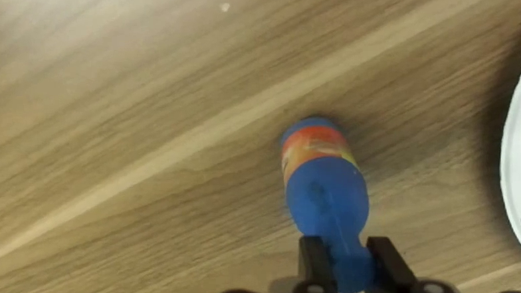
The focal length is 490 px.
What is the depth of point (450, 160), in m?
0.260
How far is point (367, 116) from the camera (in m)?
0.251
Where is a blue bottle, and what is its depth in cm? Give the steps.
Pixel: (323, 177)
Opposite edges: (295, 222), (366, 189)
Apparent span = √((366 - 295)² + (222 - 189)²) = 78 px
Actual span ≈ 3.1 cm
Depth = focal length × actual span / apparent span = 490 × 3.1 / 78 = 19.5 cm
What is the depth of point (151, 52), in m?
0.240
